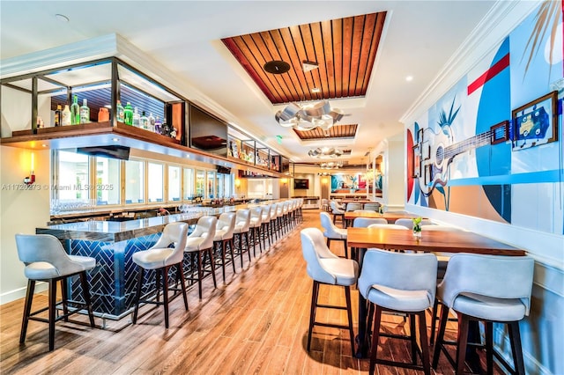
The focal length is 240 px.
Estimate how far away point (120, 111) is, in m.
2.69
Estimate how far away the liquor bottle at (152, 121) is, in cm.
337.3
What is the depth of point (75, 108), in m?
2.78
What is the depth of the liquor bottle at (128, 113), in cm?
284.7
